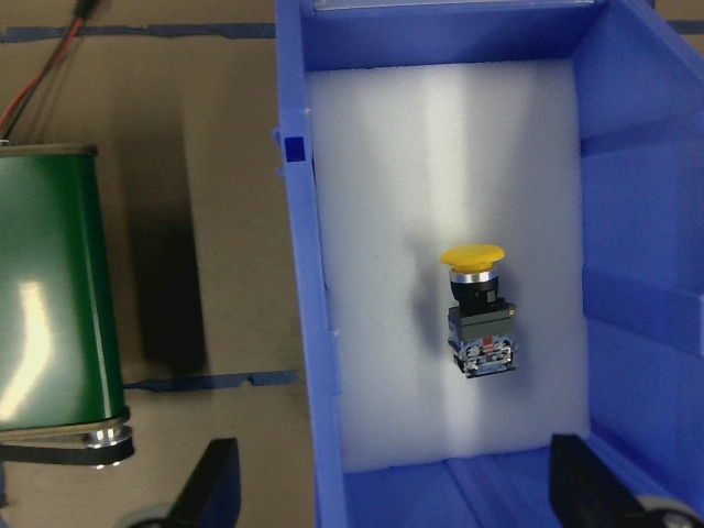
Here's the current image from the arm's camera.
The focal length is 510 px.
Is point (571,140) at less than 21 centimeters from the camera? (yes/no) No.
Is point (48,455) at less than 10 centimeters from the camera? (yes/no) No.
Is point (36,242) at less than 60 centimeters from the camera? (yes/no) Yes.
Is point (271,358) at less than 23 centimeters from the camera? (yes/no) No.
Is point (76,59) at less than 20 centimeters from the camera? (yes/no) No.
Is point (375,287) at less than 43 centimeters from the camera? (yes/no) Yes.
